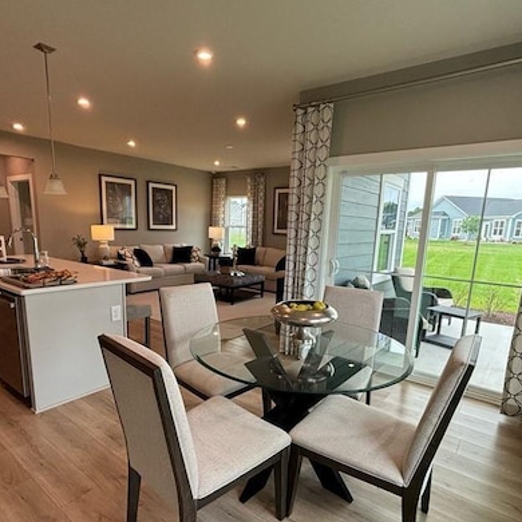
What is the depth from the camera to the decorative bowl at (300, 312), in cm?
190.6
